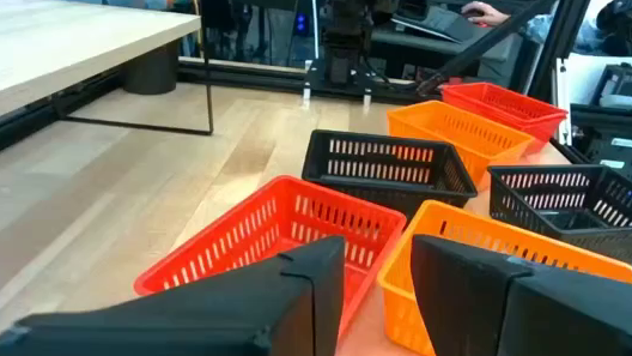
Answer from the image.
the black basket seen at column 576, row 203 side-to-side offset relative to the gripper ... Right: 264 millimetres
the black basket seen at column 576, row 203 forward separation from the jaw tips along the approach axis ... 324 millimetres
